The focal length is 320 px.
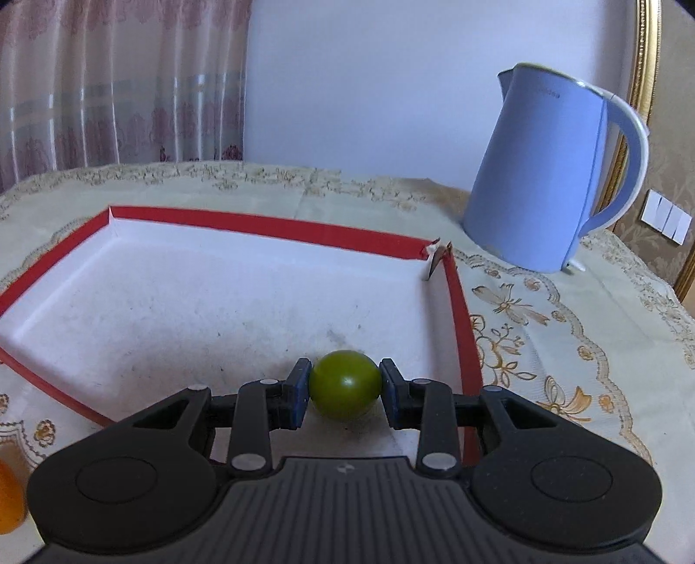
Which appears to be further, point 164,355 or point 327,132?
point 327,132

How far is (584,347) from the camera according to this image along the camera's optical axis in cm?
22.1

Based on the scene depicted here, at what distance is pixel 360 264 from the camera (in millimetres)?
252

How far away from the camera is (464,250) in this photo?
325mm

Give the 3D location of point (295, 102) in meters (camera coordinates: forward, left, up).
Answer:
(0.954, 0.164, 0.623)

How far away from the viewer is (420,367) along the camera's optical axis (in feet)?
0.615

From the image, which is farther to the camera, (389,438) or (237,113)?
(237,113)

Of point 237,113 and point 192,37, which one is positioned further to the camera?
point 237,113

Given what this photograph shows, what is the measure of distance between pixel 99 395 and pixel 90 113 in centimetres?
91.3

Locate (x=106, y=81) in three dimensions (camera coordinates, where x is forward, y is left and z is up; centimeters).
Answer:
(55.9, 63.9, 55.6)

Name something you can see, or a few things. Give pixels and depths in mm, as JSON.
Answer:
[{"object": "red box", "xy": [278, 225], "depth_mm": 248}, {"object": "small round green fruit", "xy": [343, 378], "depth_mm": 120}, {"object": "blue kettle", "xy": [552, 186], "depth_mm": 276}]

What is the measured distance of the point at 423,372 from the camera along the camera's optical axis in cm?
18.5

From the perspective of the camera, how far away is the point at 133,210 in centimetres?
24.9

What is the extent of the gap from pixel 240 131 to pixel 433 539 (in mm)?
1295

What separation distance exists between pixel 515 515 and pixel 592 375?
0.233 m

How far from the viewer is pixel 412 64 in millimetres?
752

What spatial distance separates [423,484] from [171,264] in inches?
9.75

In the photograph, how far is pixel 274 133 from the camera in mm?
1044
